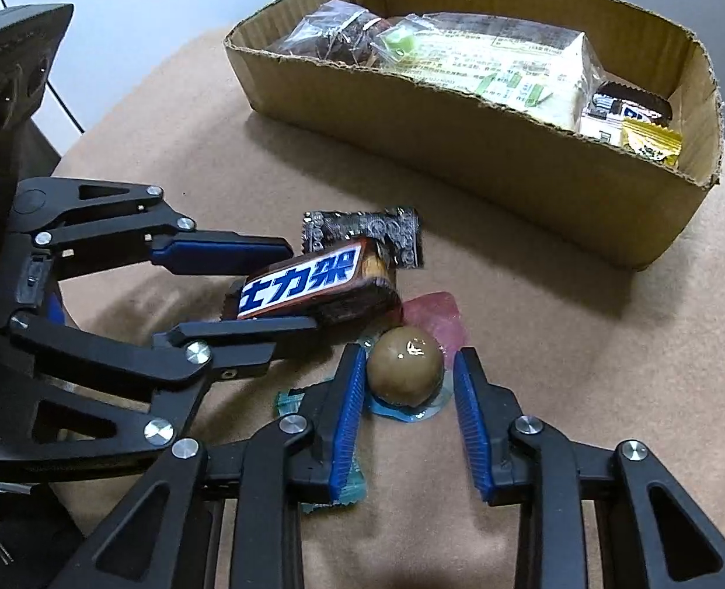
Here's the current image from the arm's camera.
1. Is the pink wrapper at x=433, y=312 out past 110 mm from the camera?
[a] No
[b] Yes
[b]
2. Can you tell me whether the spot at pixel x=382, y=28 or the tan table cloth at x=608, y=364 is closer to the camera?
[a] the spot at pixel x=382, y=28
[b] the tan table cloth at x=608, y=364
[b]
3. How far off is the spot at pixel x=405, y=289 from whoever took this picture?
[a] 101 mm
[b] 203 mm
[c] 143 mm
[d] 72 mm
[c]
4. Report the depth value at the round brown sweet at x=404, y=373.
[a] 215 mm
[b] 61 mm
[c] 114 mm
[c]
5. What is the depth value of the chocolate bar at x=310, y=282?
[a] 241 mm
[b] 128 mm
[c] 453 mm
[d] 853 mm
[b]
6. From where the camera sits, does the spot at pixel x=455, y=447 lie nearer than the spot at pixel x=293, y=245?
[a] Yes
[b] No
[a]
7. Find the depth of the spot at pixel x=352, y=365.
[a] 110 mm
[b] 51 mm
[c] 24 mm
[a]
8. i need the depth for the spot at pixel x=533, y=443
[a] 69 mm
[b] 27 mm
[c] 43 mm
[a]
